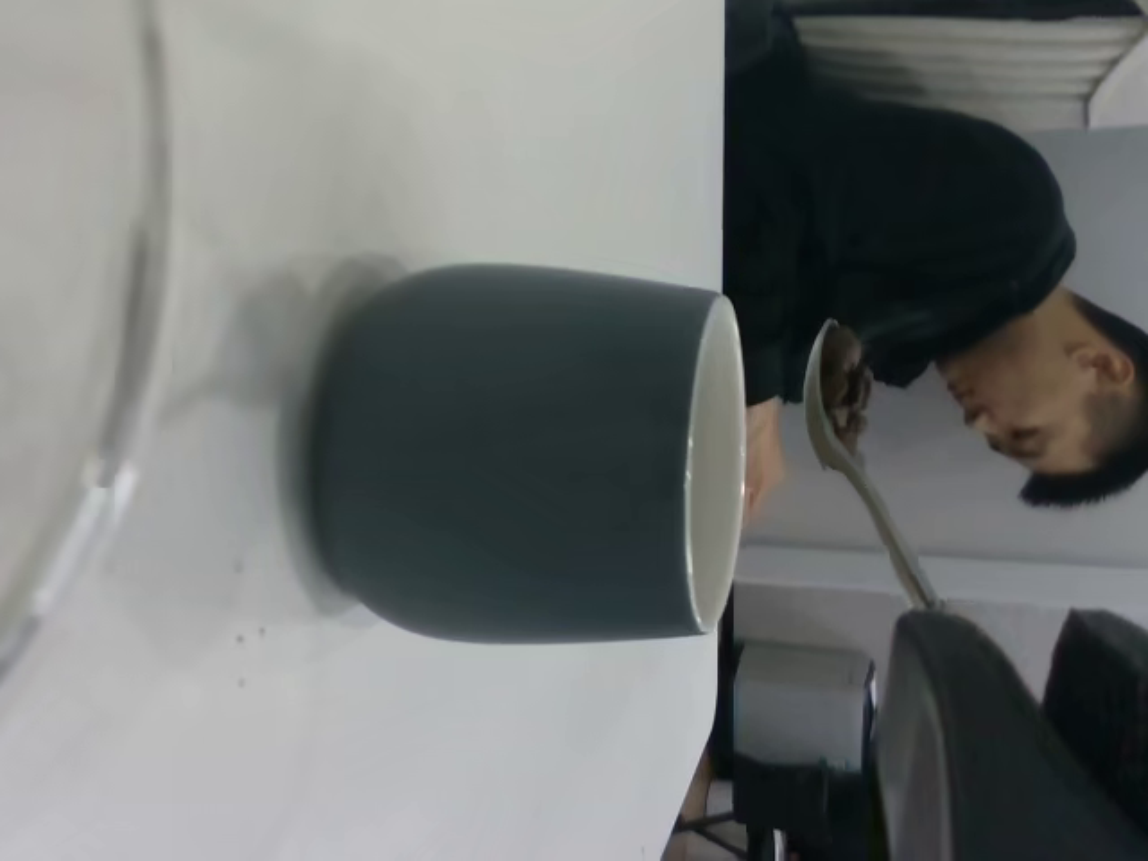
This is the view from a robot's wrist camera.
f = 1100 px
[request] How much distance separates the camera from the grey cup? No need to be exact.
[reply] Approx. 23cm.
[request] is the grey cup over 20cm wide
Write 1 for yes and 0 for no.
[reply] 0
